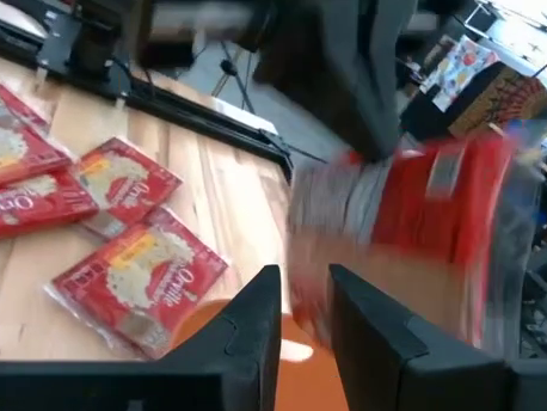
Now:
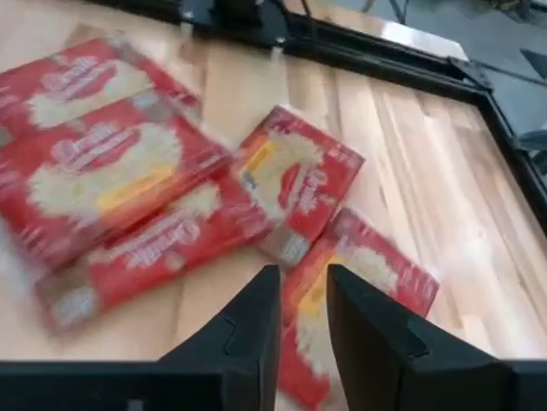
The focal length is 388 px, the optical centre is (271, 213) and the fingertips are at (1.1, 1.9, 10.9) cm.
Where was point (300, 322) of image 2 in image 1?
[109, 271]
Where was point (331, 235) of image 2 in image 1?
[145, 222]
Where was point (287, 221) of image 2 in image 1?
[111, 211]
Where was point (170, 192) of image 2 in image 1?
[11, 175]
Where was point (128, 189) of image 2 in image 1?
out of view
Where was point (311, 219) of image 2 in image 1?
[131, 212]
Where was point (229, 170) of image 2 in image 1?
[67, 170]
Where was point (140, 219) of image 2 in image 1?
out of view
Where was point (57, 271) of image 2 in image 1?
out of view
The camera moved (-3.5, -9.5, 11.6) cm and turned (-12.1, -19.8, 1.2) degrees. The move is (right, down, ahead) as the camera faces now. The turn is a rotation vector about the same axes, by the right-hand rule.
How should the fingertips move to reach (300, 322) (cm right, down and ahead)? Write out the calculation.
Match in image 1: (109, 271)
Lens distortion: small
Corrected for the turn = (109, 271) rotated by (12.1, 19.8, -1.2) degrees = (253, 188)
Disparity in y = 188 - 322 = -134 px
Pixels from centre = 188 - 213 = -25 px
Depth = (focal length * move down - pixels from centre * move ahead) / disparity = (388 * (-9.5) - (-25) * 11.6) / (-134) = (-3686 - (-290)) / (-134) = -3396 / (-134) = 25.3 cm
Right of the camera = (x - centre x) * depth / focal length = (300 - 271) * 25.3 / 388 = 1.9 cm
Down from the camera = (y - centre y) * depth / focal length = (322 - 213) * 25.3 / 388 = 7.1 cm
From the fingertips = (right, down, depth) - fingertips = (1.9, 7.1, 25.3) - (1.1, 1.9, 10.9) = (0.8, 5.2, 14.4) cm
Between the fingers? no
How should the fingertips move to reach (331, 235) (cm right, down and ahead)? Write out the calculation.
Match in image 1: (145, 222)
Lens distortion: small
Corrected for the turn = (145, 222) rotated by (12.1, 19.8, -1.2) degrees = (282, 141)
Disparity in y = 141 - 235 = -94 px
Pixels from centre = 141 - 213 = -72 px
Depth = (focal length * move down - pixels from centre * move ahead) / disparity = (388 * (-9.5) - (-72) * 11.6) / (-94) = (-3686 - (-835.2)) / (-94) = -2850.8 / (-94) = 30.3 cm
Right of the camera = (x - centre x) * depth / focal length = (331 - 271) * 30.3 / 388 = 4.7 cm
Down from the camera = (y - centre y) * depth / focal length = (235 - 213) * 30.3 / 388 = 1.7 cm
From the fingertips = (right, down, depth) - fingertips = (4.7, 1.7, 30.3) - (1.1, 1.9, 10.9) = (3.6, -0.2, 19.4) cm
Between the fingers? no
